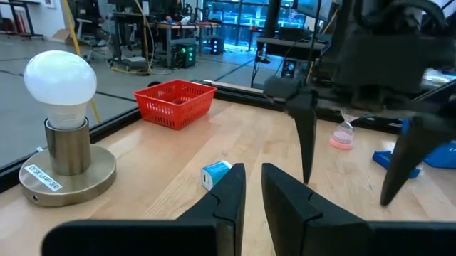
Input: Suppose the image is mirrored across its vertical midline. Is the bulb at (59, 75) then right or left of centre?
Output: right
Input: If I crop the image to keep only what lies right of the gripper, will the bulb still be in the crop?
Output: no
